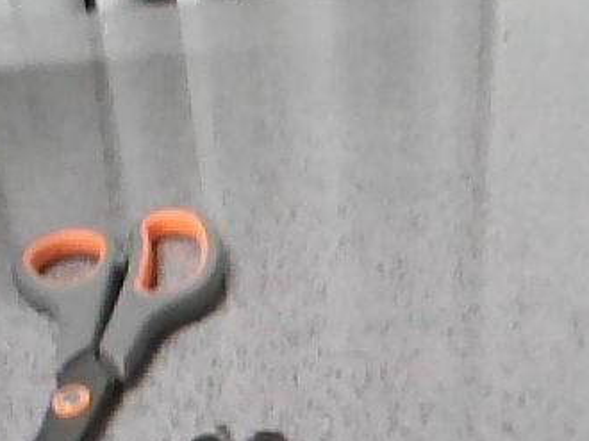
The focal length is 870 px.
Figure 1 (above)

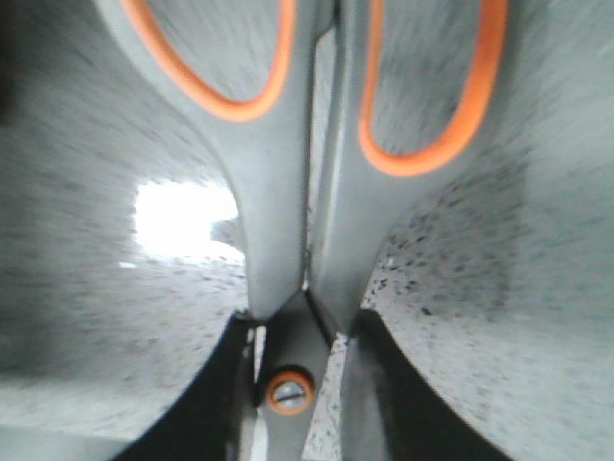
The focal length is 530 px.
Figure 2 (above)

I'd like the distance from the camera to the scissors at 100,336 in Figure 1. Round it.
Depth: 11 inches.
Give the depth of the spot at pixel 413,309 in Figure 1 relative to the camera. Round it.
The camera is 11 inches from the spot at pixel 413,309 in Figure 1.
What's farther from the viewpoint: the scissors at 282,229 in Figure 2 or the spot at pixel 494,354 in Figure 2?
The spot at pixel 494,354 in Figure 2 lies farther out.
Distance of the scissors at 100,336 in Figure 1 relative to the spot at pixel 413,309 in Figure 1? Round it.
4 inches
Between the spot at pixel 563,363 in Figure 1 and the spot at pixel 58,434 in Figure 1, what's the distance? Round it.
Straight line: 6 inches.
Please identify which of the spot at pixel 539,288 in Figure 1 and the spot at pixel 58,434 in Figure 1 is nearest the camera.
The spot at pixel 58,434 in Figure 1, it seems.
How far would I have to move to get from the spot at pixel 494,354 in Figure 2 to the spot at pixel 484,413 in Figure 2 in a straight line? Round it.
Somewhere around 1 inch.
